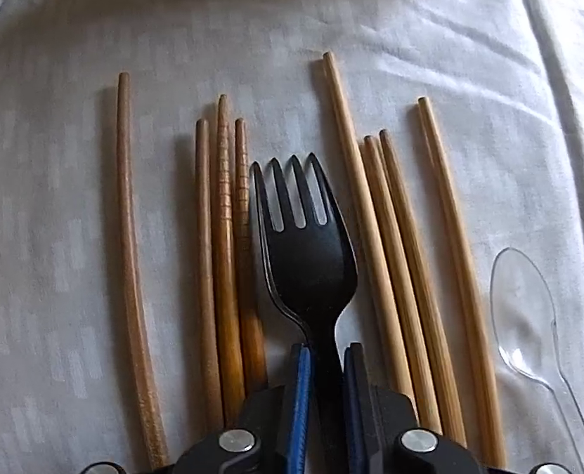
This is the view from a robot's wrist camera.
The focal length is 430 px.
How far back from the lens is the black fork at 302,241? Roughly is fine.
=> 13 centimeters
What's the z-distance of the single brown chopstick at 131,270 from the camera? Roughly is fine.
=> 13 centimeters
Calculate the distance from the black fork at 302,241 to the single brown chopstick at 131,270. Roughly is fine.
=> 5 centimeters
Which is at less depth: pixel 299,437 or pixel 179,15?
=> pixel 299,437
distance from camera to pixel 572,4? Roughly is fine.
=> 17 centimeters
I'd like to know which is nearer the camera: pixel 14,182 or pixel 398,468.
=> pixel 398,468
Find the distance between pixel 228,50 and the camera. Roughly is fine.
=> 15 centimeters
From this vantage point, how far off is pixel 581,392? Roughly is fine.
=> 13 centimeters
